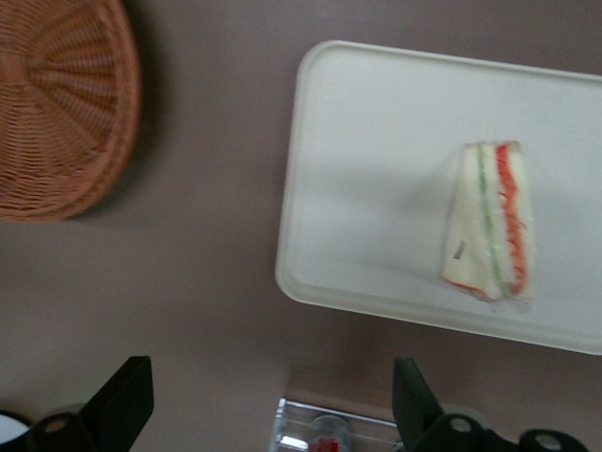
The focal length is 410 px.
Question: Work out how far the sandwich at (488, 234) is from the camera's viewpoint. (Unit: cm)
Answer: 39.4 cm

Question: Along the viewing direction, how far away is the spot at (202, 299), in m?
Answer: 0.482 m

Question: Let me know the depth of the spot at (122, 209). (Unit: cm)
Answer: 45.6 cm

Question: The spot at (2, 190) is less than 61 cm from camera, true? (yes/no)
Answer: yes

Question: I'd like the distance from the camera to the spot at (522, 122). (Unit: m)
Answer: 0.365 m

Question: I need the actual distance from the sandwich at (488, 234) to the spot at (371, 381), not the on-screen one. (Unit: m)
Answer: 0.224 m

